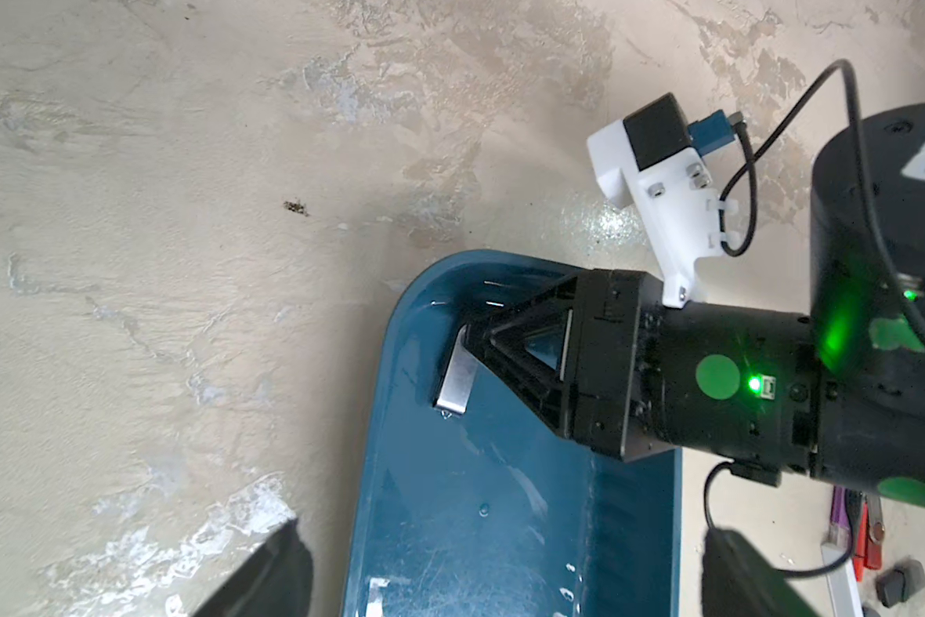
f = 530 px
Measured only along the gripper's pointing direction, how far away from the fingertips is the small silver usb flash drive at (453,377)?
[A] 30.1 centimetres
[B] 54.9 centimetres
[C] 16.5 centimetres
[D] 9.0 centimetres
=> C
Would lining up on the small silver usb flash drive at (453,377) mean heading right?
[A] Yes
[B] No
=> B
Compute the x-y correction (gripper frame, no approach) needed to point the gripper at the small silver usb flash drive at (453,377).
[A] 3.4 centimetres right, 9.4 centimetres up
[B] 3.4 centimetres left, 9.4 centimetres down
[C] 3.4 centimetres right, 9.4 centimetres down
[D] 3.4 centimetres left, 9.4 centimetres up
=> B
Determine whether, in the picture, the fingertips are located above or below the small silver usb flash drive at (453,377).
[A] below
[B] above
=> A
